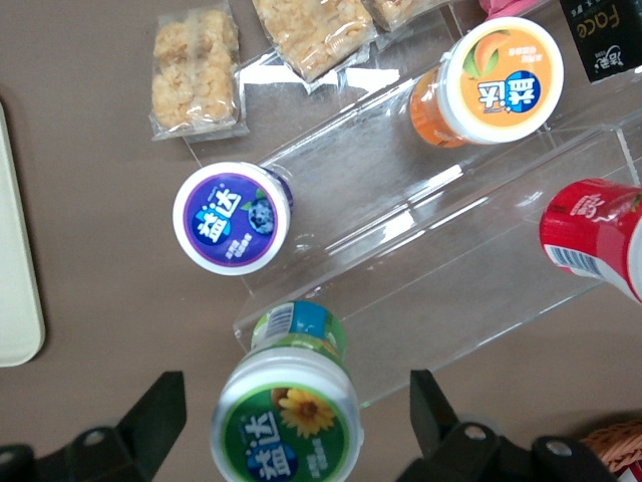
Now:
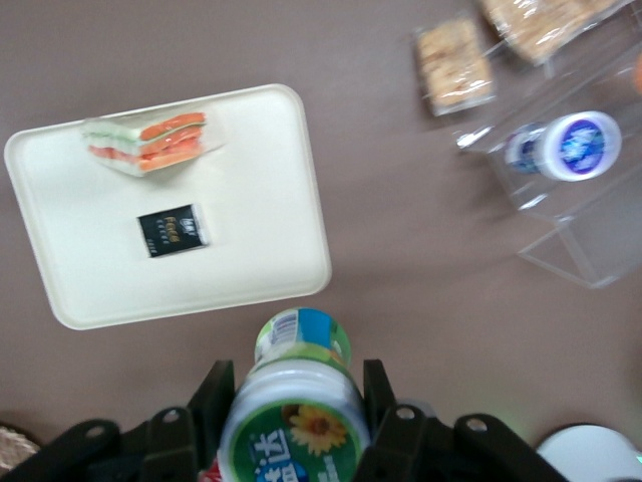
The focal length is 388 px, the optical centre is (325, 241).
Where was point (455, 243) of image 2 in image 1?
[219, 312]
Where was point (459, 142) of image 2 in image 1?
hidden
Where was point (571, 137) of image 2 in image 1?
[209, 199]
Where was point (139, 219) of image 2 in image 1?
out of view
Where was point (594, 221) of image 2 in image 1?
[404, 301]
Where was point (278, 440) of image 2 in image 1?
moved
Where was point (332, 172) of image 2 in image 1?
[54, 200]
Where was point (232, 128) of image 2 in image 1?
out of view
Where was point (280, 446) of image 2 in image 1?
moved
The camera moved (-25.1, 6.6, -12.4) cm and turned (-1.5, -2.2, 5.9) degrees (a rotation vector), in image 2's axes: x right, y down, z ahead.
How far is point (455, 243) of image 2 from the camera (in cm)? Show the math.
In image 1: (219, 312)
Lens distortion: small
Corrected for the turn = (219, 312) rotated by (1.5, 2.2, -5.9) degrees = (242, 311)
Parallax in x = 242 − 455 = -213 px
Pixels from centre = 242 − 325 = -83 px
Depth = (focal length × move right − pixels from centre × move ahead) ÷ parallax = (388 × (-25.1) − (-83) × (-12.4)) ÷ (-213) = (-9738.8 − 1029.2) ÷ (-213) = -10768 ÷ (-213) = 50.6 cm
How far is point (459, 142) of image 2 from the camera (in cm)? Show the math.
In image 1: hidden, so can't triangulate
Estimated depth ≈ 47.9 cm
